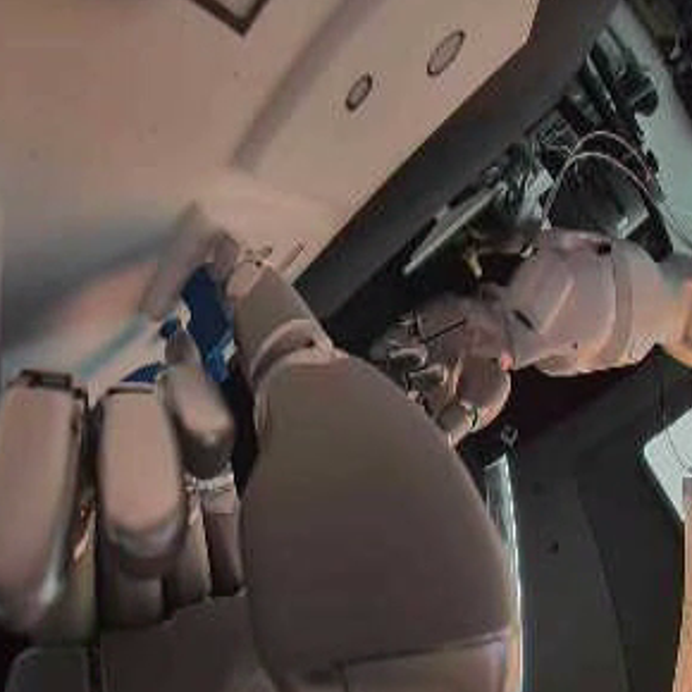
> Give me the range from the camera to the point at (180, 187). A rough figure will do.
88 mm or so.
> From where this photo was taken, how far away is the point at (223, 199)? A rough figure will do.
Roughly 108 mm.
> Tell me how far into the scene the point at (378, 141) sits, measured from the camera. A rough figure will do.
159 mm, roughly.
